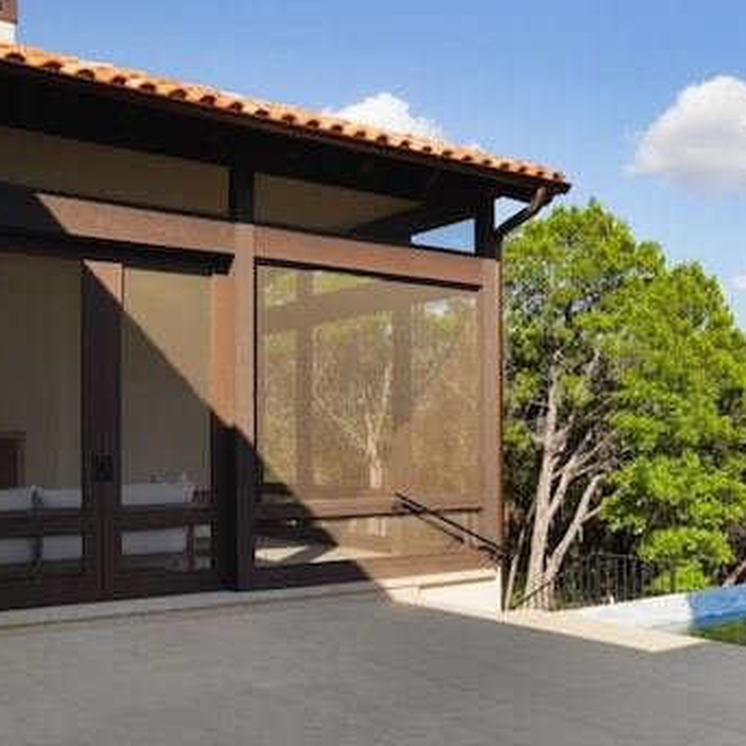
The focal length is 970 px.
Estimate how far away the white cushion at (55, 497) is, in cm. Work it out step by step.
Edges: (35, 498), (81, 498)
True size ≈ 25.6 cm
Size in the image = 81 − 35 = 46 px
Depth = focal length × true size ÷ size in the image = 970 × 25.6 ÷ 46 = 539.8 cm
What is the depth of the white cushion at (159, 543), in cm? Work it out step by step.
Edges: (121, 545), (188, 540)
True size ≈ 39.1 cm
Size in the image = √((188 − 121)² + (545 − 540)²) = 67 px
Depth = focal length × true size ÷ size in the image = 970 × 39.1 ÷ 67 = 566.1 cm
